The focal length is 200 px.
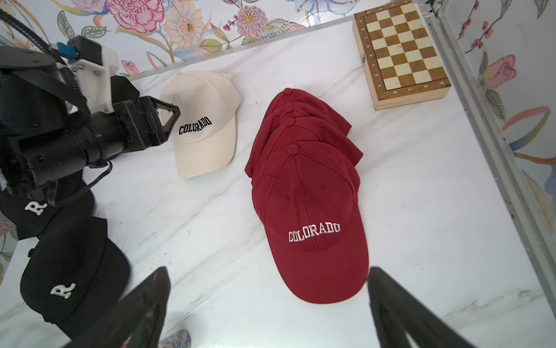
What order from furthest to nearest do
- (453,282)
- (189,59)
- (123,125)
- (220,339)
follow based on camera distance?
(189,59)
(220,339)
(453,282)
(123,125)

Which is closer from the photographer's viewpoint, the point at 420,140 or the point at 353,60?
the point at 420,140

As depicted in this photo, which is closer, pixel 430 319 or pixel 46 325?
pixel 430 319

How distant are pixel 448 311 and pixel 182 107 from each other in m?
0.562

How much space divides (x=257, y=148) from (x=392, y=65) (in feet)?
1.030

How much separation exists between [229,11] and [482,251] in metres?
0.708

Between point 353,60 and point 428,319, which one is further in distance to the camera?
point 353,60

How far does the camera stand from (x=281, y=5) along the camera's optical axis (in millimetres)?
526

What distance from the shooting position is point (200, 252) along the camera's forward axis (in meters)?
0.410

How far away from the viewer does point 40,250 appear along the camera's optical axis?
0.387m

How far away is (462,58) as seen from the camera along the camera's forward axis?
0.467 m

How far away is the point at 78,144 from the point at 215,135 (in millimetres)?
254

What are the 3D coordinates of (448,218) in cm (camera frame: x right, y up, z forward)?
(27.0, -6.5, 34.1)

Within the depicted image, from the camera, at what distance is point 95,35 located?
55.6cm

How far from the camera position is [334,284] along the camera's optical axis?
328 millimetres

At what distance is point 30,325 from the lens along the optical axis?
44.2 centimetres

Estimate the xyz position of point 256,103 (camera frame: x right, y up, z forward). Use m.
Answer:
(-0.055, 0.165, 0.497)

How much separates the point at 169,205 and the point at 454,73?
2.192 feet

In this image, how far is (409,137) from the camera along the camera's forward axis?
0.392 meters

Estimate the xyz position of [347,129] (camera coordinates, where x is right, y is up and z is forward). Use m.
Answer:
(0.136, 0.085, 0.409)

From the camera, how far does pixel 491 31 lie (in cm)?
39.6

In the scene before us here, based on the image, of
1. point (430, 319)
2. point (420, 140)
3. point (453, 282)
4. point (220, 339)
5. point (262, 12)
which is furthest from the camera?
point (262, 12)

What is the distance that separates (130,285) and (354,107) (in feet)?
1.940
